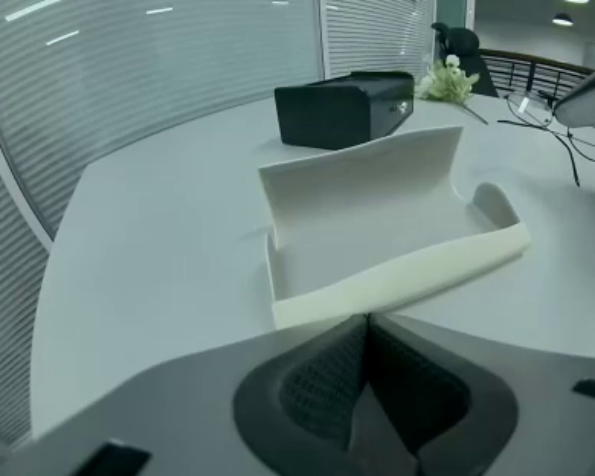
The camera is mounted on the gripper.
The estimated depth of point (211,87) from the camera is 645mm.
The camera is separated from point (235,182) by 272mm.
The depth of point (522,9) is 1176mm.
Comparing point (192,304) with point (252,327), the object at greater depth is point (192,304).
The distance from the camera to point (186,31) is 514mm.
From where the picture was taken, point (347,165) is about 159mm away.
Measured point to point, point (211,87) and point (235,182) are 579mm apart.
